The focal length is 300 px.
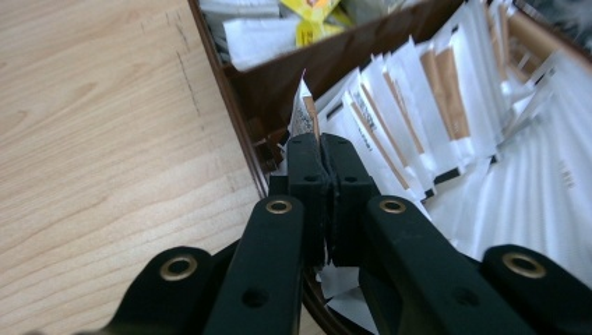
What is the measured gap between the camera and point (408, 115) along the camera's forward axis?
12.2 centimetres

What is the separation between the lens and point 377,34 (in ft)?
0.450

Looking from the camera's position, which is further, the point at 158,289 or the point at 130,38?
the point at 130,38

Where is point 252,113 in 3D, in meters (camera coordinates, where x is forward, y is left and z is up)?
(0.147, 0.021, 0.026)

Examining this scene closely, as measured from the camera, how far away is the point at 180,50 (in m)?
0.216

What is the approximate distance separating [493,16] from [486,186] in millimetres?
72

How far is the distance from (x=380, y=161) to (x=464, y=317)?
0.245 ft

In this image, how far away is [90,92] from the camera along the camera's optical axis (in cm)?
20.9

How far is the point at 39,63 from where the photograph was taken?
230 mm

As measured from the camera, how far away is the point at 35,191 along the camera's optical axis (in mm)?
178

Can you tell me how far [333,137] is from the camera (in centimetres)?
12.3

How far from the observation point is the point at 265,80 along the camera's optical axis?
136 mm

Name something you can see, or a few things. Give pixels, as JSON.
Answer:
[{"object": "sachet", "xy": [303, 110]}]

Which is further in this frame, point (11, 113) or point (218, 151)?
point (11, 113)

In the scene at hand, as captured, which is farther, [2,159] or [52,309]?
[2,159]

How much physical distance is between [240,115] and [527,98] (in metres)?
0.100

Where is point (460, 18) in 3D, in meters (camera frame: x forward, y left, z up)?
(0.130, -0.071, 0.064)

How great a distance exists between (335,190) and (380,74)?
0.240 feet
